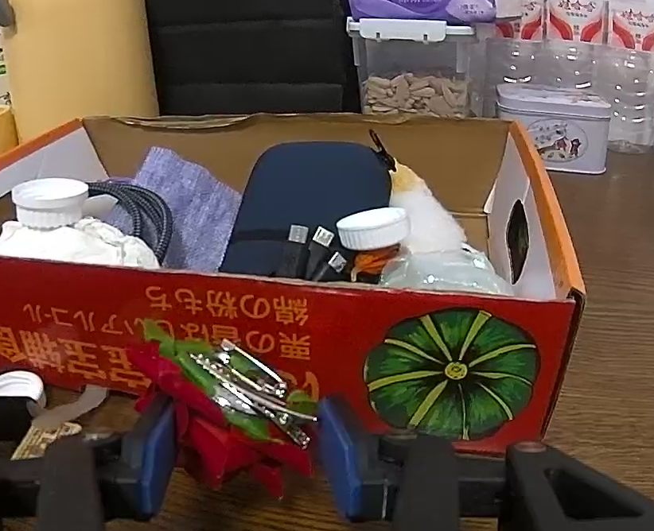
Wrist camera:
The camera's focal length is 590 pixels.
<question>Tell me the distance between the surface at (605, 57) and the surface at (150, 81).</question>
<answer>44.4 cm.</answer>
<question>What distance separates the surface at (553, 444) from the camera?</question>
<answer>21.5 cm.</answer>
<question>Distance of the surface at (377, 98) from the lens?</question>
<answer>52.2 cm.</answer>
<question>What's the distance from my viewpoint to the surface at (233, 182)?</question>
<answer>43.1 cm.</answer>
